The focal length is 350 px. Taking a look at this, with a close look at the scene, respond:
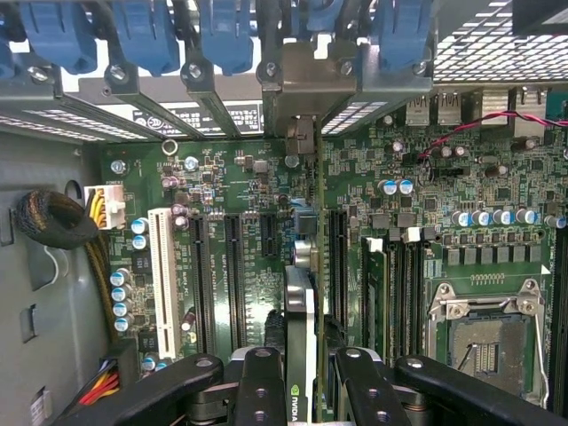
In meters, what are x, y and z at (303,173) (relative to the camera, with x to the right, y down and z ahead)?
(0.012, -0.025, 0.205)

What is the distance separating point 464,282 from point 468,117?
9.9 cm

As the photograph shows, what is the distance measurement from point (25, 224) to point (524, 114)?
9.33 inches

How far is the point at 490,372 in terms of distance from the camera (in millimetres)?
222

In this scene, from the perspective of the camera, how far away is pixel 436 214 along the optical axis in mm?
210

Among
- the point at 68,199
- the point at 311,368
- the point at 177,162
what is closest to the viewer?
the point at 311,368

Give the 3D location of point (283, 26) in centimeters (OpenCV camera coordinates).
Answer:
(0.0, -4.8, 8.7)

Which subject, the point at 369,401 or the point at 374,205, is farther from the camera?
the point at 374,205

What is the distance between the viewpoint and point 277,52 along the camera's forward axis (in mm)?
91

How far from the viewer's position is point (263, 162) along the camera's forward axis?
0.665ft

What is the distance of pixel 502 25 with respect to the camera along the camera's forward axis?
10.3 cm

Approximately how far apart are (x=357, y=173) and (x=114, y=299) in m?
0.159

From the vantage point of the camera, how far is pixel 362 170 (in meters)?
0.206

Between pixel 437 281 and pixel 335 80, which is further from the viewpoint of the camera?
pixel 437 281

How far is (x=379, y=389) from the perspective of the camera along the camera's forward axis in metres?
0.083

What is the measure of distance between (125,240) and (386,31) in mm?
177

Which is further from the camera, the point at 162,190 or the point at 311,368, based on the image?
the point at 162,190

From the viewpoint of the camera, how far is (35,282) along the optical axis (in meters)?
0.152

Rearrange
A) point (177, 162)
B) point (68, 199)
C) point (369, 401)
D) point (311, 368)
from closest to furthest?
point (369, 401), point (311, 368), point (68, 199), point (177, 162)

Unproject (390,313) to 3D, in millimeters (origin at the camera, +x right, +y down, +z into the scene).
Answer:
(66, 60, 215)

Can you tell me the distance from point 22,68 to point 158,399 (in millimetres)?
90

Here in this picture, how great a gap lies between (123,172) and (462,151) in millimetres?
194

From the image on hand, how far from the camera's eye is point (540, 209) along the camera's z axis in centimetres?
21.3
